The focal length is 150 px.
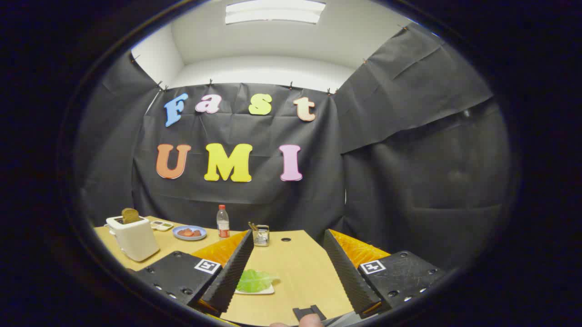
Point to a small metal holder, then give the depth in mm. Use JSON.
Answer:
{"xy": [261, 235], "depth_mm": 630}

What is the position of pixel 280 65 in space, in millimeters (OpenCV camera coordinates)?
(-188, -1505, 1443)

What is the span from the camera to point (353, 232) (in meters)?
0.90

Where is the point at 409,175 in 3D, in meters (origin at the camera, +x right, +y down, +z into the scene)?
(0.551, 0.052, 0.545)

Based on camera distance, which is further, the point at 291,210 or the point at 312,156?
the point at 312,156

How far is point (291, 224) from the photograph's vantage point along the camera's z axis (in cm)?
103.5

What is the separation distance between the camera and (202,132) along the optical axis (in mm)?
949

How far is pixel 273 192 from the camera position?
1.03 metres

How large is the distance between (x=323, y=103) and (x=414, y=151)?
98.0cm

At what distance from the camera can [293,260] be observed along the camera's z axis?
18.31 inches

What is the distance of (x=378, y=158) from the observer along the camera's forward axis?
76.7cm

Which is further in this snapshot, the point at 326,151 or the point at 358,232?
the point at 326,151

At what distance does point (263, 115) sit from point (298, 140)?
378mm

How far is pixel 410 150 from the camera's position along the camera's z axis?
1.764ft

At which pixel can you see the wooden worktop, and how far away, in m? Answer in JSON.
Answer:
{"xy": [299, 268], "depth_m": 0.402}

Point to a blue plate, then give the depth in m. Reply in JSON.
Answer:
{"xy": [189, 233], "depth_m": 0.545}

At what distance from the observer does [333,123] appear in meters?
1.21

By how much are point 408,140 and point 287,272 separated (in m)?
0.83

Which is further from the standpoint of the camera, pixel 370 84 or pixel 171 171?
pixel 171 171

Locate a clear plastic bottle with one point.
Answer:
(223, 221)

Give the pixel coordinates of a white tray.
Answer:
(266,291)

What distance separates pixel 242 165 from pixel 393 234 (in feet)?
3.61
